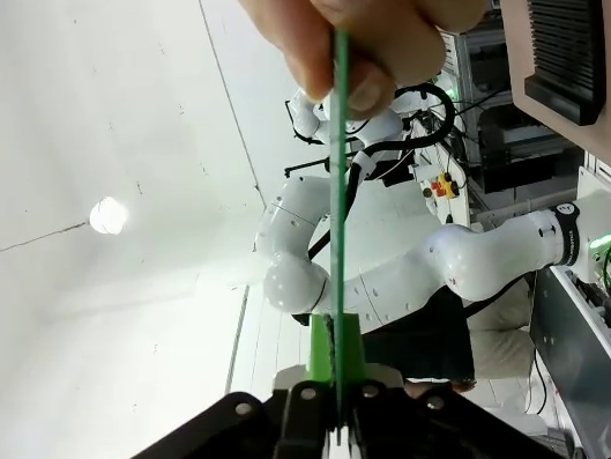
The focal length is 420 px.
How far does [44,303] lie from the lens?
455.0cm

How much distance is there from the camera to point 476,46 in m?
1.500

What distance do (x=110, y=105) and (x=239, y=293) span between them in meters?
2.745

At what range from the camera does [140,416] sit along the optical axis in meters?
3.024

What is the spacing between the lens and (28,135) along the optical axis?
4469 mm

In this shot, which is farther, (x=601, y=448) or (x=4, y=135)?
(x=4, y=135)

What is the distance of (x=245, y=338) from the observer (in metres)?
3.588

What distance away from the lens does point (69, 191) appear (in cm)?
507.7

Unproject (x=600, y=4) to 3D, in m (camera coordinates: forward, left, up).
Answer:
(0.381, -0.378, 0.293)

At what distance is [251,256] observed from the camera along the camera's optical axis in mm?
4634

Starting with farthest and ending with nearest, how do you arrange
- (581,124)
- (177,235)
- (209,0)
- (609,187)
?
(177,235), (209,0), (609,187), (581,124)

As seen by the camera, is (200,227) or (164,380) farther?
(200,227)

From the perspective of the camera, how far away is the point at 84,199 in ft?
16.897

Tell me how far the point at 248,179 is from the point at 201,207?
2.523 ft

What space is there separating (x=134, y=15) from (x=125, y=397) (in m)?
3.905

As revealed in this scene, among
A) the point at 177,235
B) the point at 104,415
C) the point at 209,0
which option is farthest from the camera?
the point at 177,235

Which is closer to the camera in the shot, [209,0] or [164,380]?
[164,380]

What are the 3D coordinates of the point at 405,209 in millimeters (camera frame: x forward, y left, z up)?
(4675, -1154, 225)

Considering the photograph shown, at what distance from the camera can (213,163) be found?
5057 millimetres

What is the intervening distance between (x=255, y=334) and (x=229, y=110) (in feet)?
8.502

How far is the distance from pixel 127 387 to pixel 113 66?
3478mm

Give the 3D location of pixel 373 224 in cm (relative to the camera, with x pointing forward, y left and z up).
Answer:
(458.8, -75.9, 5.1)

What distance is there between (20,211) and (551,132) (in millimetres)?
5465
